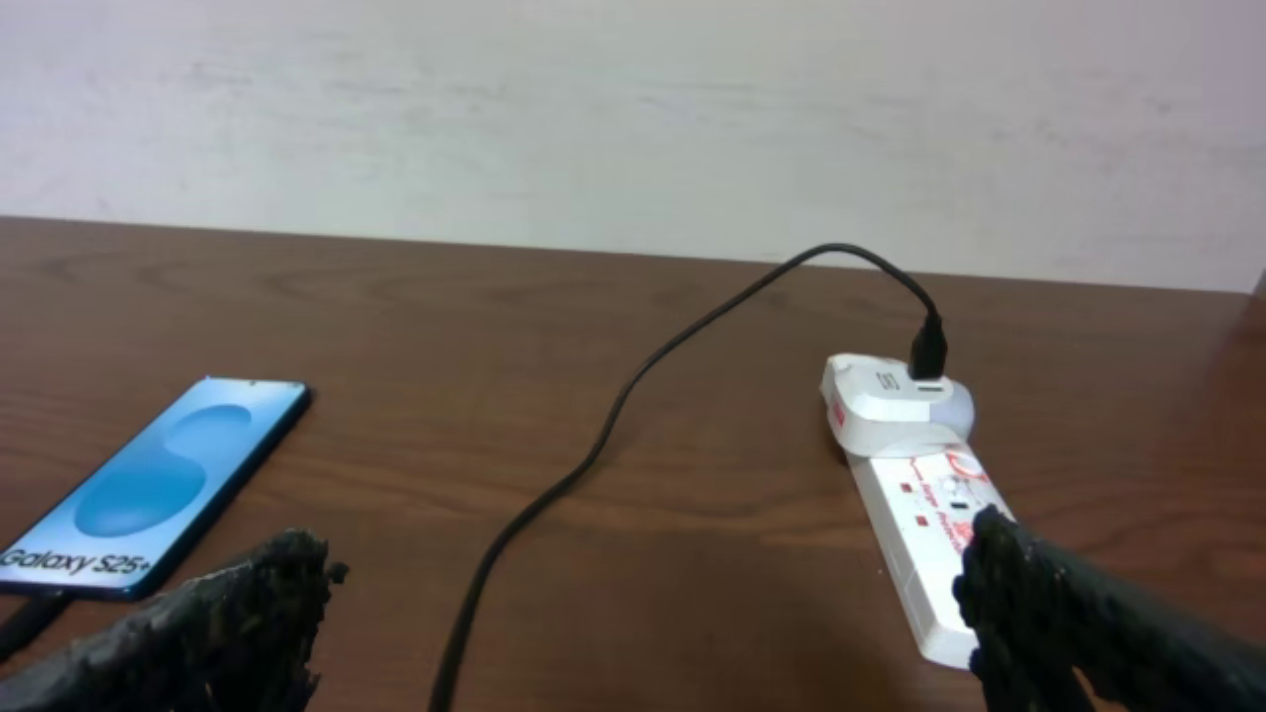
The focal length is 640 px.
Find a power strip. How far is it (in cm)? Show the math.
Location: (899, 418)
Opposite edges: (873, 522), (987, 477)
Apparent span = √((987 - 873)² + (522 - 477)²) = 123 px
True span ≈ 6.1 cm
Distance from the camera = focal length · true span / apparent span = 640 · 6.1 / 123 = 31.7 cm
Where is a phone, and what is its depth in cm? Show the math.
Location: (107, 544)
Opposite edges: (56, 590), (294, 382)
Apparent span = √((294 - 56)² + (590 - 382)²) = 316 px
True span ≈ 15.4 cm
Distance from the camera = focal length · true span / apparent span = 640 · 15.4 / 316 = 31.2 cm
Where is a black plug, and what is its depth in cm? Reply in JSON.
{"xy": [930, 347], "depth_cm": 35.2}
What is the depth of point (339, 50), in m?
0.542
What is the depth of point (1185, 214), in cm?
57.9
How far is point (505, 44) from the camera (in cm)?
53.4
